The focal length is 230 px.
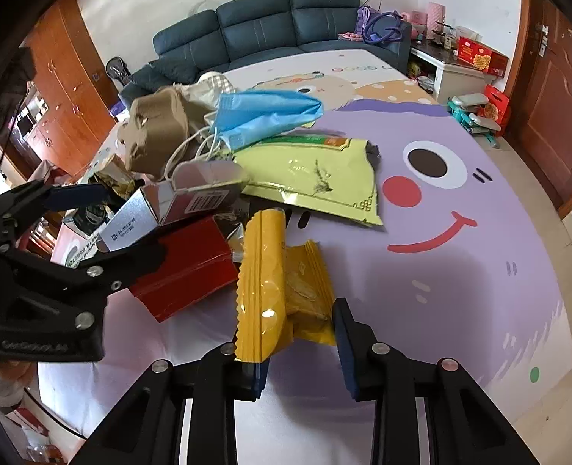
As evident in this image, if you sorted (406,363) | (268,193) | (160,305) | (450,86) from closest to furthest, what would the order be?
(406,363) → (160,305) → (268,193) → (450,86)

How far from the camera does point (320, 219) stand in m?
0.18

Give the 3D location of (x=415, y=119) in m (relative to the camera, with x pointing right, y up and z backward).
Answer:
(0.152, 0.139, -0.225)

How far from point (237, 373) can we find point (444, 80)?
179.4 centimetres

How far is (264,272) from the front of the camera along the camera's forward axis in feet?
0.29

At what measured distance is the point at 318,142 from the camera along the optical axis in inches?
7.46

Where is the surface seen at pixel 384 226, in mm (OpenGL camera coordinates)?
(75, 5, -166)

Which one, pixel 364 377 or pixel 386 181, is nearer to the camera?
pixel 364 377

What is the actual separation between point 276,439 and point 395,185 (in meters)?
0.22

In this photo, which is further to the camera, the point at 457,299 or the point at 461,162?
the point at 461,162

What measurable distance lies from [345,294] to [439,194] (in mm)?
122

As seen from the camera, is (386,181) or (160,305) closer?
(160,305)

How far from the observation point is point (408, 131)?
21.5cm

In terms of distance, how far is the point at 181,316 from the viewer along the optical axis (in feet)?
0.53

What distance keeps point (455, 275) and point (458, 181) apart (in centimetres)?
9.7

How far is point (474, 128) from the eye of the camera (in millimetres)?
1056

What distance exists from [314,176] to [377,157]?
0.07 meters

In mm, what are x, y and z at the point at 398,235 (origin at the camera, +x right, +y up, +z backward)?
(84, -2, -160)

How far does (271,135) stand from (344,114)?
0.10m

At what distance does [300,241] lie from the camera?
0.566 ft

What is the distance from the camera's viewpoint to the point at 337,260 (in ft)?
0.53

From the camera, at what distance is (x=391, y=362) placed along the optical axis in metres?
0.06

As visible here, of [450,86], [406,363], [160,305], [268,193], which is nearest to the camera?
[406,363]
